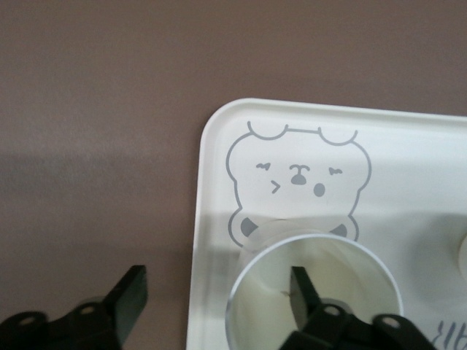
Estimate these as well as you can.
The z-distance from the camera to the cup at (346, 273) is 16.6 cm.
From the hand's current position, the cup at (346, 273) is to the right.
